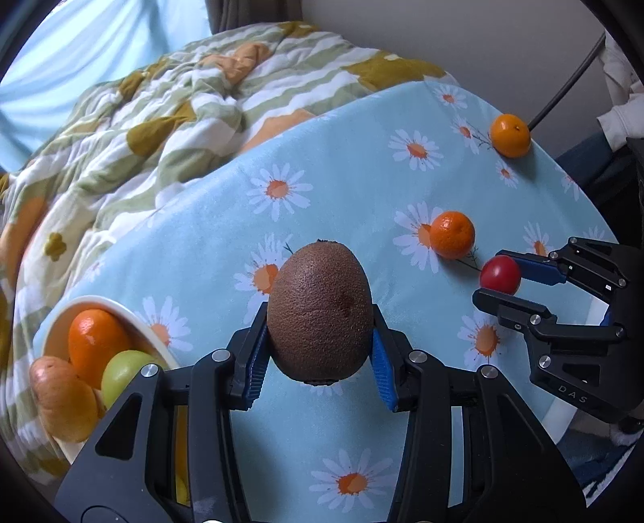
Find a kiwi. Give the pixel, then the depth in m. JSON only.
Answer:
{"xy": [320, 312], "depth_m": 0.092}

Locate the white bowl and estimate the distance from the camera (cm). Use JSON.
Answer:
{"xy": [141, 327], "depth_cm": 11.8}

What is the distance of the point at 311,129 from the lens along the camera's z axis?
231 mm

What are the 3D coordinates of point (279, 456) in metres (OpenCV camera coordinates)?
(-0.028, 0.145, 0.123)

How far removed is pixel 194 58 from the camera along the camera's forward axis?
577 millimetres

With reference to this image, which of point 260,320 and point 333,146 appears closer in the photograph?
point 260,320

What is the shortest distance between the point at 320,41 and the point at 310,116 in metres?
0.463

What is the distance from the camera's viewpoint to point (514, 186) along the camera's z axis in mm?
225

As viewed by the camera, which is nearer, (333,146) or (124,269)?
(124,269)

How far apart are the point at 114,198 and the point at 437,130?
602 millimetres

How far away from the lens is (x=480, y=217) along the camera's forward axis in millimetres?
203

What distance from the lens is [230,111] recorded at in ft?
1.425

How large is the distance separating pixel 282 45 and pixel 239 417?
92.7 cm

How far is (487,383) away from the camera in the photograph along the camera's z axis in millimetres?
57

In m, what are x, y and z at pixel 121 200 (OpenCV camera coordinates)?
(-0.414, -0.096, 0.387)

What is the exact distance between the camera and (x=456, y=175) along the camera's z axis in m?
0.220

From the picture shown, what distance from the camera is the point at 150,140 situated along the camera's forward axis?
1.356 feet

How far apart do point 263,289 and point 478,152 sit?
28.0 cm
